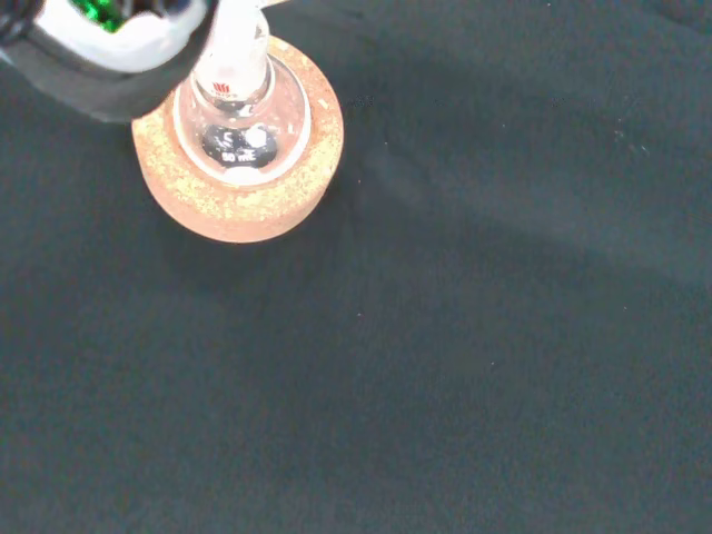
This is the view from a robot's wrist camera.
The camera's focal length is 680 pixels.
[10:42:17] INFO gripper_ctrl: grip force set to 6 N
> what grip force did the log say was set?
the grip force was set to 6 N.
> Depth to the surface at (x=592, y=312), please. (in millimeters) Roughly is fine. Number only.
306
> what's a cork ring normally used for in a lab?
it holds round-bottom flasks upright so they don't roll or tip over.
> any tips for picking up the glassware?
grip the neck gently and lift straight up.
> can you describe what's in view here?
a clear glass flask sits on a round cork ring, on a plain dark surface. part of the gripper, dark and white with a bit of shiny green, shows in the top left corner. the rest of the surface is mostly empty apart from a few specks.
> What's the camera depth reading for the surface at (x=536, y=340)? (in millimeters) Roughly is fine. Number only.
297
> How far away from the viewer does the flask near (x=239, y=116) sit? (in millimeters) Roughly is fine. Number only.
239
